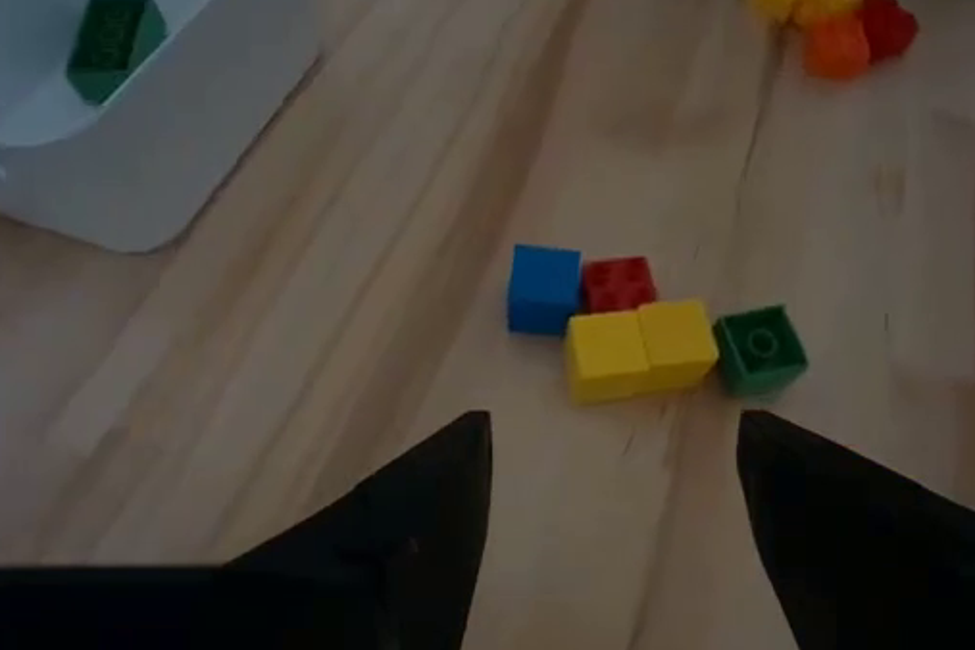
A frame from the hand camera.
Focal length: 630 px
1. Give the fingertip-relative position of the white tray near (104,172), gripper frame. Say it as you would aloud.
left by twenty centimetres, up by three centimetres and forward by sixteen centimetres
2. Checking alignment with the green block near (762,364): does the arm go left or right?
right
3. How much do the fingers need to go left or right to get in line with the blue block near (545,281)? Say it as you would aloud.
left by two centimetres
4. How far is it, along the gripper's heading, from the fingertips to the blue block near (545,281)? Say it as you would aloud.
seventeen centimetres
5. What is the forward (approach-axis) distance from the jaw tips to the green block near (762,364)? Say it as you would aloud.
sixteen centimetres
